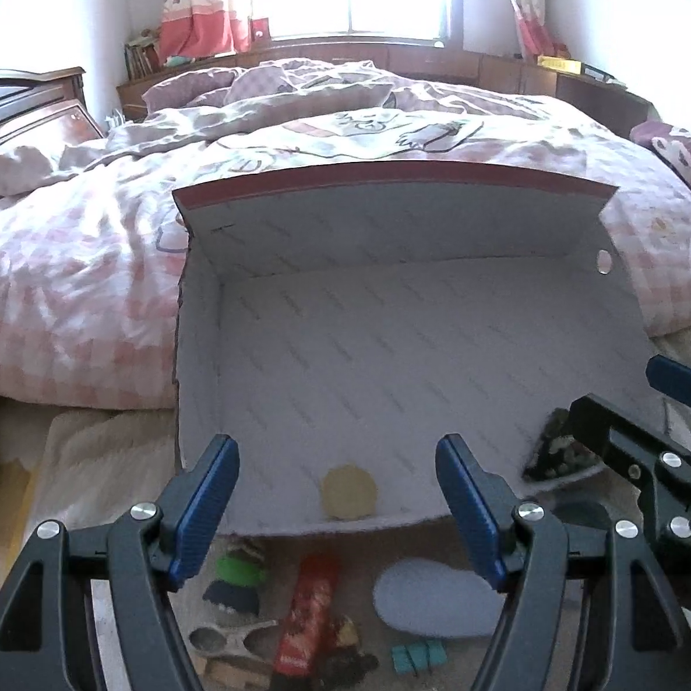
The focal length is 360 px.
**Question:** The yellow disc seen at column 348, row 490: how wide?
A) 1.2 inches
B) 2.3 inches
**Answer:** A) 1.2 inches

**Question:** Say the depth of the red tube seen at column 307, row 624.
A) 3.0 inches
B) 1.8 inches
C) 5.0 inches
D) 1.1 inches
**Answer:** C) 5.0 inches

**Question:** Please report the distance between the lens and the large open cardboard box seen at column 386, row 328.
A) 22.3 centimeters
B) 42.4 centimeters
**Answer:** A) 22.3 centimeters

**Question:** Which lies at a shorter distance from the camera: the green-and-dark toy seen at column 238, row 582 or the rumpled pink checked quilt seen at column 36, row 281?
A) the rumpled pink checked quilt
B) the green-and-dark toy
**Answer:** B) the green-and-dark toy

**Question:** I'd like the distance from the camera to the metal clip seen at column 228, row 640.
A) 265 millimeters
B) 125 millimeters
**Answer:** B) 125 millimeters

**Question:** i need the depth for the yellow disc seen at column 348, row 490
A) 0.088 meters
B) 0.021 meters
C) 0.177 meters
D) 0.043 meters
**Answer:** C) 0.177 meters

